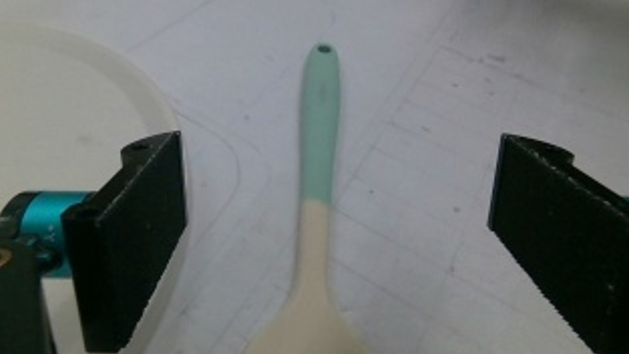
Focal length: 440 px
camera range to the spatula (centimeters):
13
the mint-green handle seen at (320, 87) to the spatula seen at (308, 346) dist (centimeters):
12
